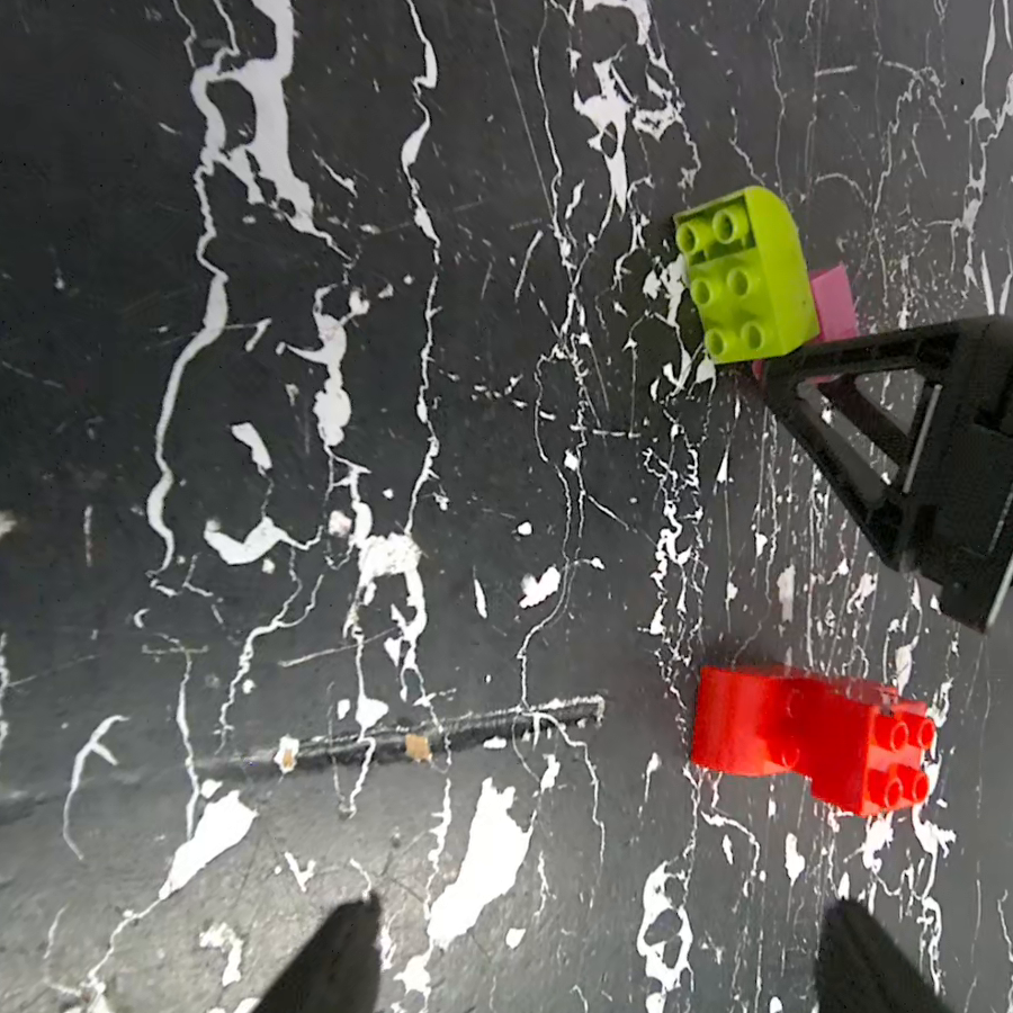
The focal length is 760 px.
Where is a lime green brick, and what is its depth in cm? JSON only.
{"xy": [736, 239], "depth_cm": 22.8}
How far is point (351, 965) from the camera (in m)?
0.082
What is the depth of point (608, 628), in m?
0.237
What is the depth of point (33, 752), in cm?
15.0
